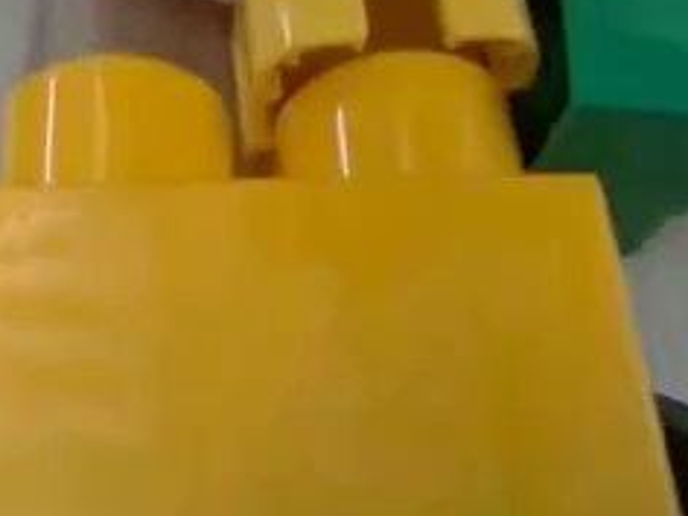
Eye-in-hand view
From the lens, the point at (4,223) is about 79 millimetres away.
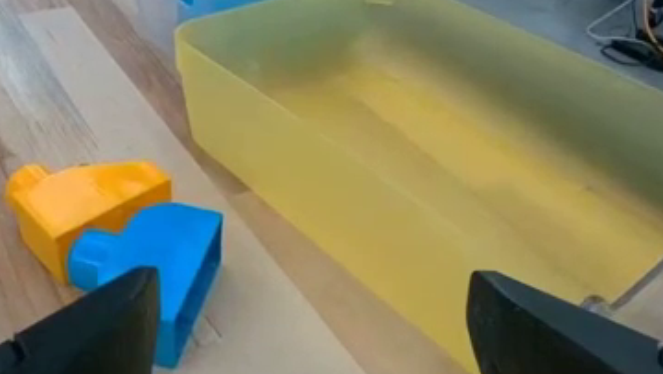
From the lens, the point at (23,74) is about 386 millimetres away.
